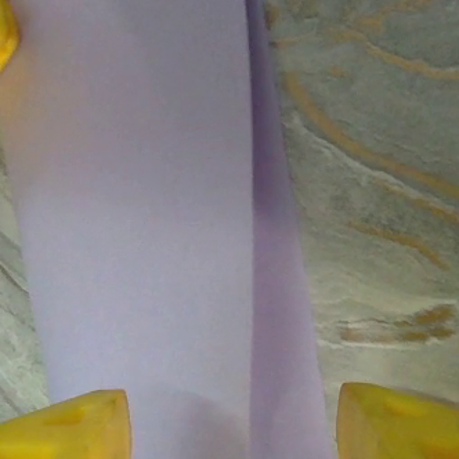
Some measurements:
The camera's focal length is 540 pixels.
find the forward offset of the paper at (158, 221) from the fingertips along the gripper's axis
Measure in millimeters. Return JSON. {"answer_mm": 47}
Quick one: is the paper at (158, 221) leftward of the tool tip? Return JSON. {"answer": true}
